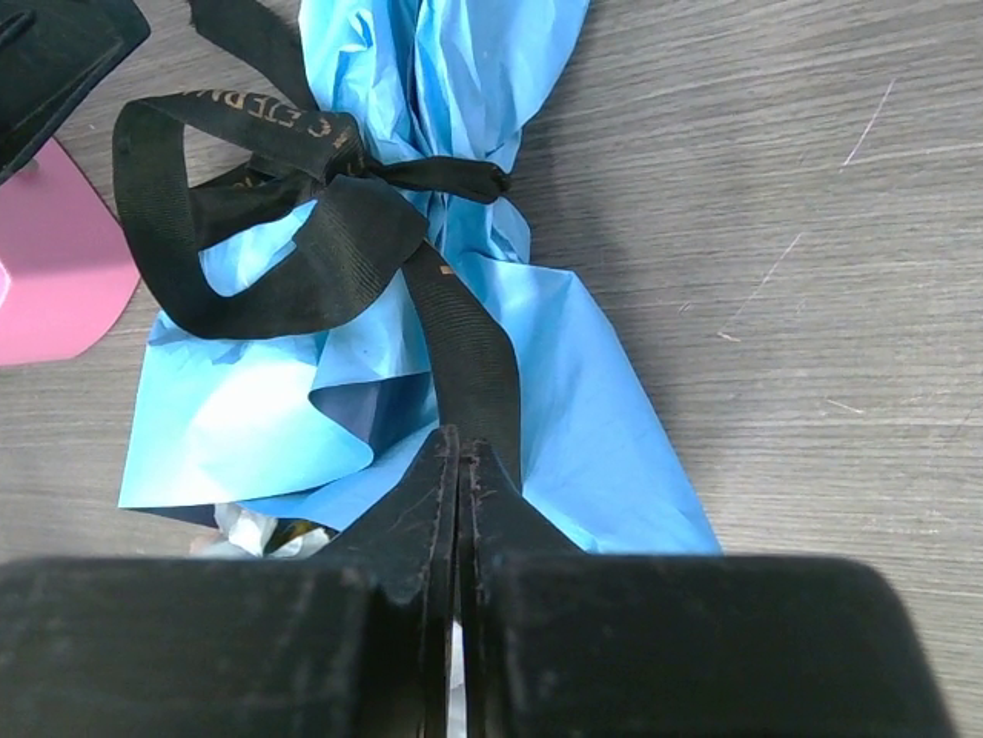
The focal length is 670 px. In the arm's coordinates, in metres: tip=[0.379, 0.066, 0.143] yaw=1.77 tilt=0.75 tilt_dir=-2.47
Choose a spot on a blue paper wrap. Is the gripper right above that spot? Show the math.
Blue paper wrap: pixel (284, 422)
Spot straight below the gripper: (517, 401)
Error right in the image ≈ -0.062 m
Error up in the image ≈ -0.007 m
Image right, in the arm's axes = (cos(yaw), sin(yaw)) = (cos(1.77), sin(1.77)) = (-0.198, 0.980)
Image up, in the arm's axes = (-sin(yaw), cos(yaw)) = (-0.980, -0.198)
Move = error right × image right + error up × image up = -0.062 × (-0.198, 0.980) + (-0.007) × (-0.980, -0.198) = (0.019, -0.059) m
Goal = tip + move = (0.379, 0.066) + (0.019, -0.059) = (0.398, 0.007) m
Length of the move = √(0.019² + (-0.059)²) = 0.062 m
Lined up (within 0.02 m)? 0.062 ≥ 0.02, so no
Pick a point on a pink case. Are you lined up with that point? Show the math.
Pink case: pixel (31, 252)
Spot straight below the gripper: (517, 401)
Error right in the image ≈ -0.245 m
Error up in the image ≈ 0.033 m
Image right, in the arm's axes = (cos(yaw), sin(yaw)) = (cos(1.77), sin(1.77)) = (-0.198, 0.980)
Image up, in the arm's axes = (-sin(yaw), cos(yaw)) = (-0.980, -0.198)
Move = error right × image right + error up × image up = -0.245 × (-0.198, 0.980) + 0.033 × (-0.980, -0.198) = (0.016, -0.247) m
Goal = tip + move = (0.379, 0.066) + (0.016, -0.247) = (0.395, -0.181) m
Length of the move = √(0.016² + (-0.247)²) = 0.248 m
Lined up (within 0.02 m)? 0.248 ≥ 0.02, so no
